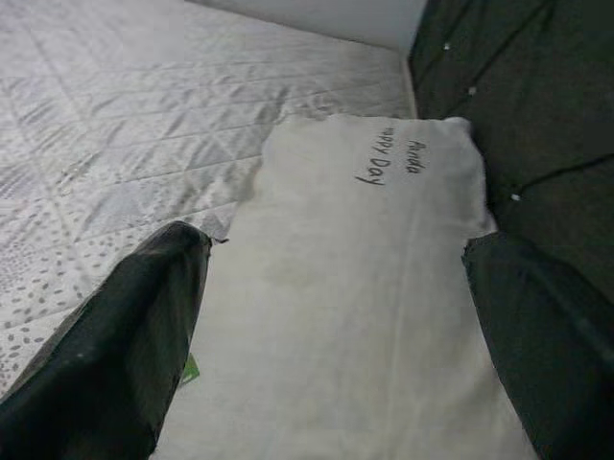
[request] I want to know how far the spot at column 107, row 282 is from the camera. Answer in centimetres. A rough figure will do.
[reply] 7
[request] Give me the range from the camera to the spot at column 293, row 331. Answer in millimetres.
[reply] 312
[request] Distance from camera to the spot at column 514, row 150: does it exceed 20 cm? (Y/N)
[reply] Y
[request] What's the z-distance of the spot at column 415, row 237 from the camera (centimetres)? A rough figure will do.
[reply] 38
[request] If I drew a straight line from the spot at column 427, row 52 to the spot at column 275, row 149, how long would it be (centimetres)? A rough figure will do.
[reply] 67
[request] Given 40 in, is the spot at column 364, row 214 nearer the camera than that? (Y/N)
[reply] Y
